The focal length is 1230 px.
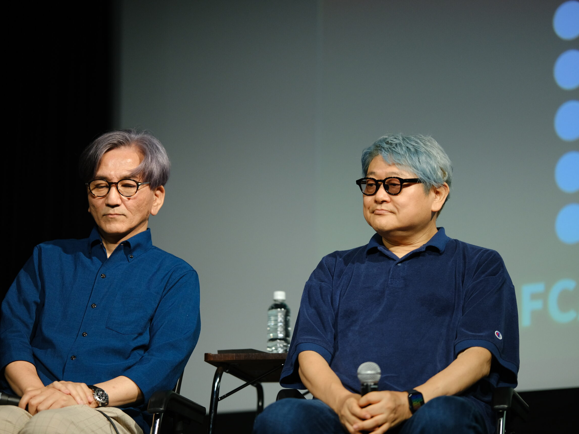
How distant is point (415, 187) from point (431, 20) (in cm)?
335

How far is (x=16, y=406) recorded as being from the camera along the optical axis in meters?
3.50

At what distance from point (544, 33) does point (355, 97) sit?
1.25 m

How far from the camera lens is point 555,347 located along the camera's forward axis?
6042 millimetres

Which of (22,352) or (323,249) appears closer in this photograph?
(22,352)

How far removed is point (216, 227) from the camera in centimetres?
785

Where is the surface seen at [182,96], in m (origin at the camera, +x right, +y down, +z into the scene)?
(-0.72, -0.81, 8.26)

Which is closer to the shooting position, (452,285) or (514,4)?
(452,285)

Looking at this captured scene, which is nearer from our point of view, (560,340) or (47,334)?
(47,334)

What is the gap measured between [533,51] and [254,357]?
273 centimetres

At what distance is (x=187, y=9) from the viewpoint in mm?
8467

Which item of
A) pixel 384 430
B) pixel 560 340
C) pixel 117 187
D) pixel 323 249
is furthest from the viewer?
pixel 323 249

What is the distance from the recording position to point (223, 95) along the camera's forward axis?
810 cm

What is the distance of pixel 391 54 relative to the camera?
731 centimetres

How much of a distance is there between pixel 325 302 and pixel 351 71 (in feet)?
11.7

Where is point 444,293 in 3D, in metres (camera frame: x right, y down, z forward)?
(0.48, 0.24, 3.82)

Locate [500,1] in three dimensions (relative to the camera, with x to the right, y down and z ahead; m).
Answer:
(1.19, -1.22, 6.95)

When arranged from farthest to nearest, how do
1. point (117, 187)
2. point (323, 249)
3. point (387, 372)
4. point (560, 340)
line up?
point (323, 249), point (560, 340), point (117, 187), point (387, 372)

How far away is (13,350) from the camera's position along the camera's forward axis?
3.92m

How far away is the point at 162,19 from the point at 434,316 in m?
5.22

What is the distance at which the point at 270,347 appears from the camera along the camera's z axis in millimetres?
6883

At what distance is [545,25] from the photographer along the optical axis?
6.66m

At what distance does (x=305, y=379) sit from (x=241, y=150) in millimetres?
4374
